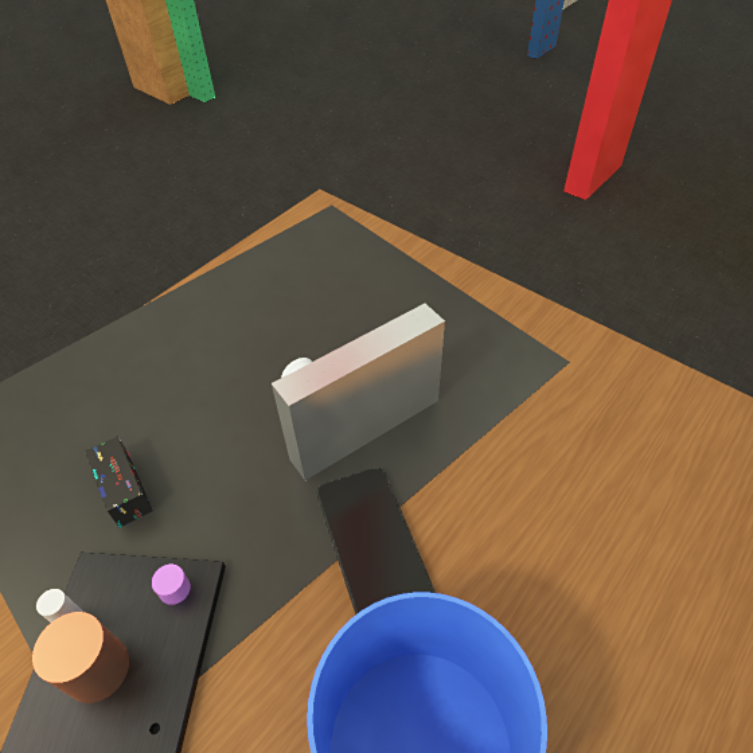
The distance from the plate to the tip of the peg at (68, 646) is 0.06m.
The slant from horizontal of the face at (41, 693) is 0 degrees.
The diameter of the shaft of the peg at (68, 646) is 0.05m.
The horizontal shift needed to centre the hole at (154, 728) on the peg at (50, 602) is 0.11m.
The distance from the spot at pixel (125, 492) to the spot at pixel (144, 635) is 0.12m.
